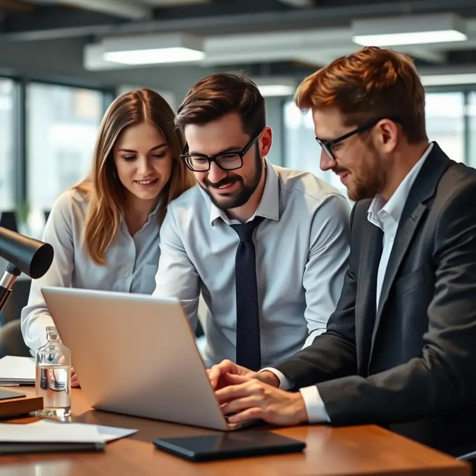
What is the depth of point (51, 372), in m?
1.78
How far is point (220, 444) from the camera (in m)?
1.45
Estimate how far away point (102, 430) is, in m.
1.60
